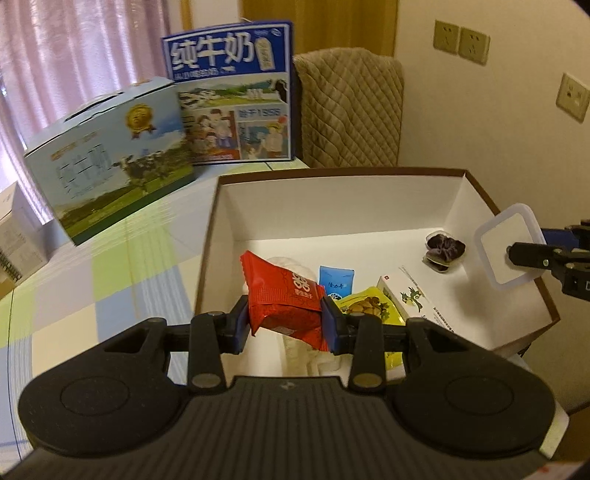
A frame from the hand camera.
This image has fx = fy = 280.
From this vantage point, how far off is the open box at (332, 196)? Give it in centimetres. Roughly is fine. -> I'd say 35 centimetres.
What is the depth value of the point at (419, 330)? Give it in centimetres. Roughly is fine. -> Roughly 9 centimetres from the viewpoint.
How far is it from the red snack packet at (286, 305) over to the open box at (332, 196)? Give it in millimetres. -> 241 millimetres or so.
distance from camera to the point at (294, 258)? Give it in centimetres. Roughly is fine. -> Its depth is about 38 centimetres.
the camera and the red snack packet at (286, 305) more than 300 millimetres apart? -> no
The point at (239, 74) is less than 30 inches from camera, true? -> yes
